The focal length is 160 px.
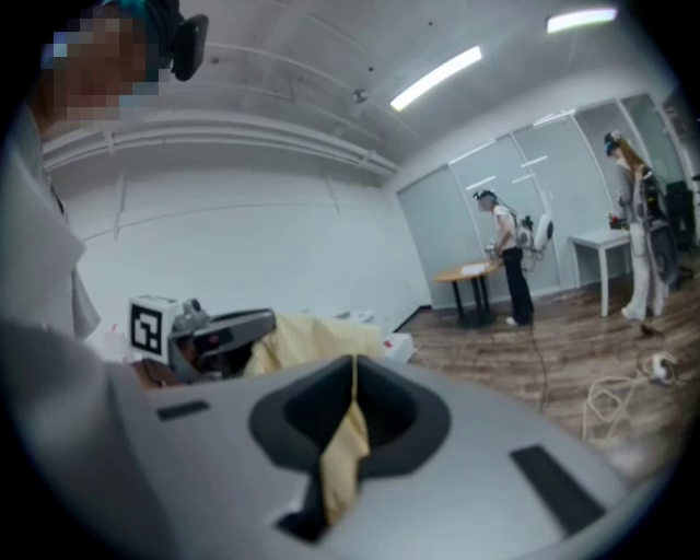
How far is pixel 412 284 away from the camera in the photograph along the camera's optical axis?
10.166 ft

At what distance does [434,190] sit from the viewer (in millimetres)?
2463

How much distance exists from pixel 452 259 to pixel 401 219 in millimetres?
1196

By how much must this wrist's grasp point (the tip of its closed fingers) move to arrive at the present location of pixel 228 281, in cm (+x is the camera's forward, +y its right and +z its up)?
(112.6, -109.8, 0.4)

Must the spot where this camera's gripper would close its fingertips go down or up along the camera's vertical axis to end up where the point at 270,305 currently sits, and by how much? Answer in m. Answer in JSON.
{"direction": "down", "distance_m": 0.227}

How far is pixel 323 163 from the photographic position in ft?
7.532

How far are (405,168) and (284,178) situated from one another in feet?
7.077

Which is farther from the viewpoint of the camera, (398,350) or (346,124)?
(346,124)

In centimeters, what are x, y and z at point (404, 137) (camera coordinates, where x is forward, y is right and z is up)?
(246.1, 92.9, 259.3)

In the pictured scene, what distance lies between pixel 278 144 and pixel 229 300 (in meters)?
1.658

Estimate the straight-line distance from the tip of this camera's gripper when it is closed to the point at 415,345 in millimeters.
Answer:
2235

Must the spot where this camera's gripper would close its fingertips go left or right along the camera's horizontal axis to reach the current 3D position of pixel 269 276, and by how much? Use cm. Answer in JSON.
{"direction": "left", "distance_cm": 81.4}

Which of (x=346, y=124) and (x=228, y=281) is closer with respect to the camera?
(x=228, y=281)

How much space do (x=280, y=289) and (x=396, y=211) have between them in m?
2.570

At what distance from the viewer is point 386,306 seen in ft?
8.147

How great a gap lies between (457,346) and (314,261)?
1919 mm

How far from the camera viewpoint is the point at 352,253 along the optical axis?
2.258 metres

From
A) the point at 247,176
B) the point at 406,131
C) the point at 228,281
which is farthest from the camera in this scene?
the point at 406,131

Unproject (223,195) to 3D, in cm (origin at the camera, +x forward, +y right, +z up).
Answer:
(130.8, -132.4, 82.0)

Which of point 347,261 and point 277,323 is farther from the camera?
point 347,261

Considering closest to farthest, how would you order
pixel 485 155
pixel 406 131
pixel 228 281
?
pixel 228 281 → pixel 485 155 → pixel 406 131

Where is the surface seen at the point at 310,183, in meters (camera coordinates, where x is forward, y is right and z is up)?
(2.050, -0.609, 1.281)

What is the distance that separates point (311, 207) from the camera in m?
1.974

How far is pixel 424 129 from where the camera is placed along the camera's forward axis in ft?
7.119

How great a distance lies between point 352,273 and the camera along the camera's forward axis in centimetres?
217.7

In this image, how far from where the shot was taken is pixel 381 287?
2487mm

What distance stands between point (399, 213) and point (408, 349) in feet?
7.923
